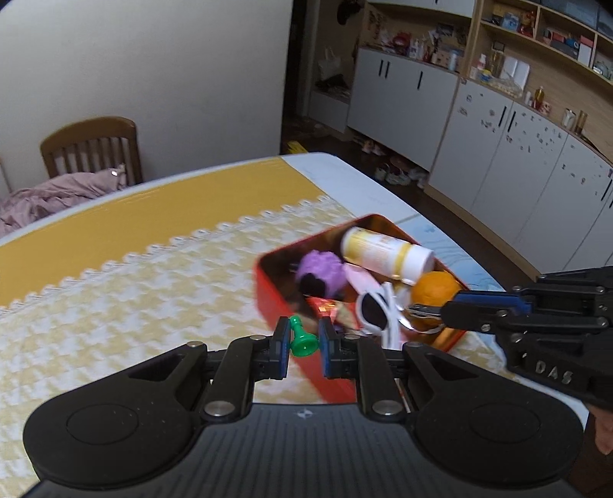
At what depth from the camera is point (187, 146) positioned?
1.086 m

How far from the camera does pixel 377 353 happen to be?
8.9 centimetres

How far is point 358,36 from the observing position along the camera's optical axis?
1.964 meters

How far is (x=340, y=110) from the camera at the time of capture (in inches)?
99.03

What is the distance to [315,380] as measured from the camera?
241mm

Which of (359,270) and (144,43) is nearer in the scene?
(359,270)

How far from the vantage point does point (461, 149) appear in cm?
167.2

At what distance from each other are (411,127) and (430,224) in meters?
1.850

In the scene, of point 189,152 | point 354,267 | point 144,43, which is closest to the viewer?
point 354,267

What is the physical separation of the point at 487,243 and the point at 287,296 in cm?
191.6

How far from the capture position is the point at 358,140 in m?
2.570

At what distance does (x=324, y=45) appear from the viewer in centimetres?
239.8

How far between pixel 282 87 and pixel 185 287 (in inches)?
45.89

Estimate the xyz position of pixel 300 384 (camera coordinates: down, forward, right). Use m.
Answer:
(0.121, 0.252, -0.003)

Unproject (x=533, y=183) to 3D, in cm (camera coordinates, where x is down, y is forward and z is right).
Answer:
(-44.1, 130.7, 141.1)

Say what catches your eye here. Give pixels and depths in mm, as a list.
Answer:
- red tin (268, 303): 266 mm
- white bottle (385, 253): 304 mm
- counter (440, 67): 1537 mm

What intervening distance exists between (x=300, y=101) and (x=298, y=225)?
2936 millimetres

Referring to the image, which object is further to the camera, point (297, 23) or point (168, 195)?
point (297, 23)
